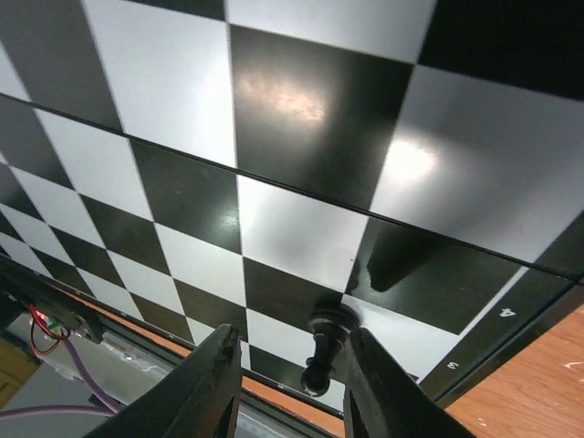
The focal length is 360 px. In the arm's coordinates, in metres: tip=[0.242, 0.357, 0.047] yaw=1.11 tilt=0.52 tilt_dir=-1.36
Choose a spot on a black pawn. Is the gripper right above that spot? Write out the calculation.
Black pawn: pixel (331, 324)
Spot straight below the gripper: (318, 294)
Gap right in the picture ≈ 0.006 m
Gap up in the picture ≈ -0.007 m
Picture right, in the arm's axes = (cos(yaw), sin(yaw)) = (cos(1.11), sin(1.11)) = (0.445, 0.896)
Picture up, in the arm's axes = (-sin(yaw), cos(yaw)) = (-0.896, 0.445)
Move = gap right · picture right + gap up · picture up = 0.006 · (0.445, 0.896) + (-0.007) · (-0.896, 0.445) = (0.009, 0.002) m
Goal = tip + move = (0.242, 0.357) + (0.009, 0.002) = (0.251, 0.359) m
Length of the move = √(0.009² + 0.002²) = 0.009 m
Lined up (within 0.02 m)? 0.009 < 0.02, so yes
